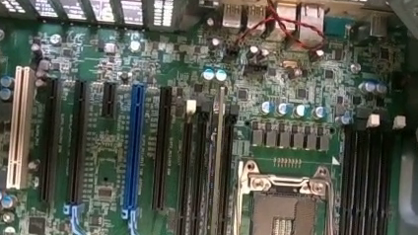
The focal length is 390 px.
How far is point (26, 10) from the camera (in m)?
0.269
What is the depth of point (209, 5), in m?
0.269
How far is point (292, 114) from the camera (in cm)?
29.5
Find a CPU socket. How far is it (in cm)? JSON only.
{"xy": [284, 226], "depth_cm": 29.4}
